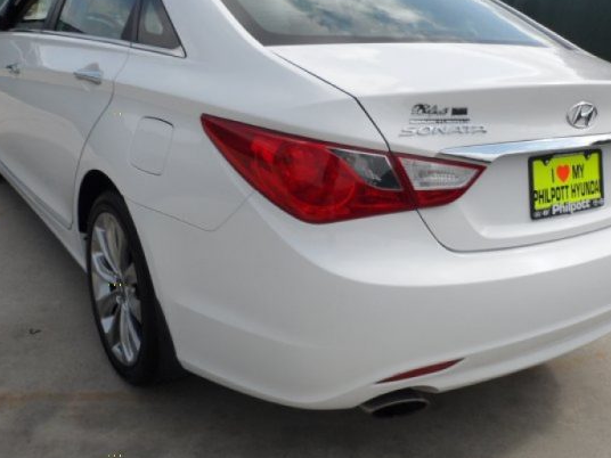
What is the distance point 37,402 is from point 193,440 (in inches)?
24.3

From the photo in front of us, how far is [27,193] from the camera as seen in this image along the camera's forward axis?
3814 mm

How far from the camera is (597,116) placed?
2.17 m

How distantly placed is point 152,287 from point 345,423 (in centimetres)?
84

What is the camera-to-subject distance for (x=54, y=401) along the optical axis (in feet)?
8.77

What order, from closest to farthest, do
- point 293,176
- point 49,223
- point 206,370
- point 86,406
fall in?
point 293,176 → point 206,370 → point 86,406 → point 49,223

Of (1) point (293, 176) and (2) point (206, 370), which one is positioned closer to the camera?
(1) point (293, 176)

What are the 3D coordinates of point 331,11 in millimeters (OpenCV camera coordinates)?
(87, -731, 2471)

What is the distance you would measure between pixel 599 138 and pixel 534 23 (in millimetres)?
1153

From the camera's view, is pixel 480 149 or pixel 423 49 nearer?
pixel 480 149

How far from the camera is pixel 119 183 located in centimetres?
248

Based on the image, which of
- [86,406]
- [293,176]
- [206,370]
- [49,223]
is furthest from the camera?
[49,223]

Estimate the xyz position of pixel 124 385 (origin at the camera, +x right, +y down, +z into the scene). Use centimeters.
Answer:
(-67, 58, 278)

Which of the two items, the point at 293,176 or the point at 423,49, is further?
the point at 423,49

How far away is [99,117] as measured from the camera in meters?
2.68

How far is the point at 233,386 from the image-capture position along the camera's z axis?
7.00ft

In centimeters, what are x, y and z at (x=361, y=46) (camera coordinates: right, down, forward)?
(17, -56, 223)

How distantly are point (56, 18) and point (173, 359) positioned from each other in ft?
6.38

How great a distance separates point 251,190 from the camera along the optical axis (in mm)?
1905

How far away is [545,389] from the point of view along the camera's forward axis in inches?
113

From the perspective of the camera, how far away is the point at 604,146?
223 cm

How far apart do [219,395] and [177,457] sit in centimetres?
37

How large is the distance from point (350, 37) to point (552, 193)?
0.79m
